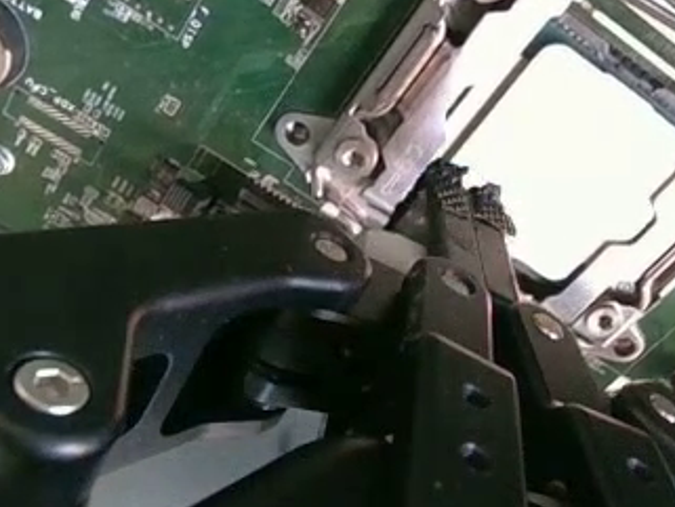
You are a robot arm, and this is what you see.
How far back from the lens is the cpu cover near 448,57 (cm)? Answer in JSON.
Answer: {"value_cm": 16.2}
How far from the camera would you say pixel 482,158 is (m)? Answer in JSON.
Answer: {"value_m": 0.170}
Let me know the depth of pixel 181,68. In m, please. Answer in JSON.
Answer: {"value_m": 0.177}
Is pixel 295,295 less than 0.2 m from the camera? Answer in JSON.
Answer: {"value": true}
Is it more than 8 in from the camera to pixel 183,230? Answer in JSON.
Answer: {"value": false}
